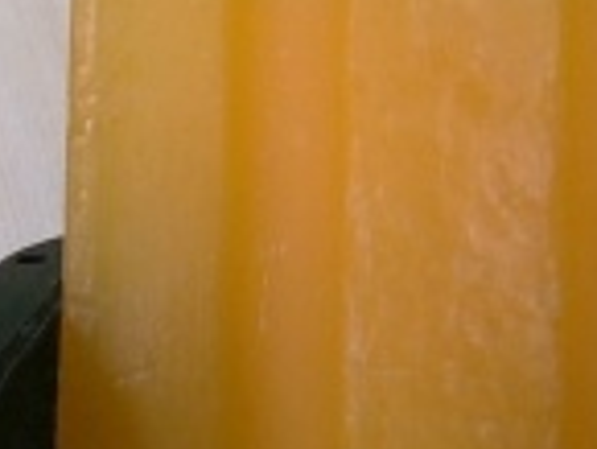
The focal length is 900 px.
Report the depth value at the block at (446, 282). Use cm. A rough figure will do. 7 centimetres from the camera.
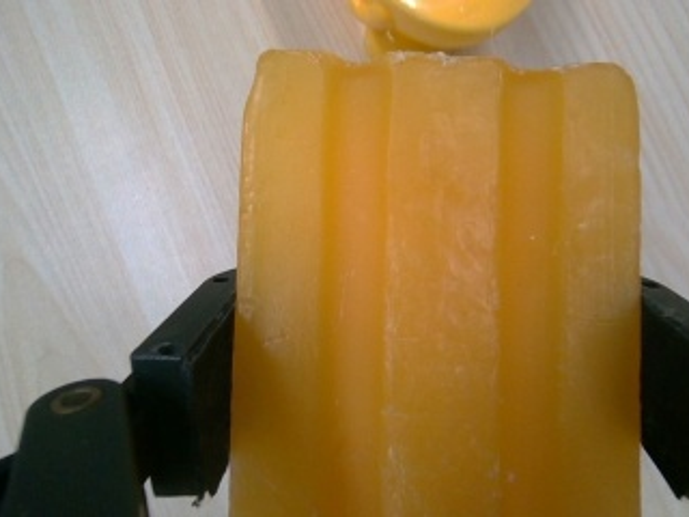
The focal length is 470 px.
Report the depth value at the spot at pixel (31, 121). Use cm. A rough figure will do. 19 centimetres from the camera.
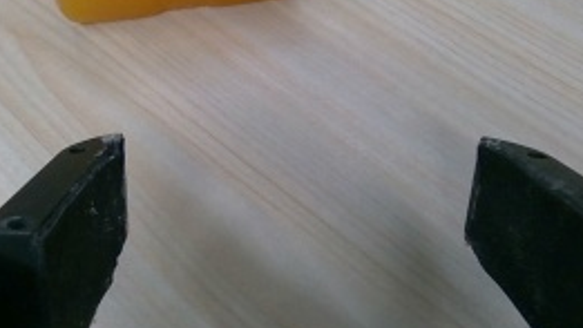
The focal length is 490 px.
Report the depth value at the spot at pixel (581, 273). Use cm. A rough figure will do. 7 centimetres from the camera.
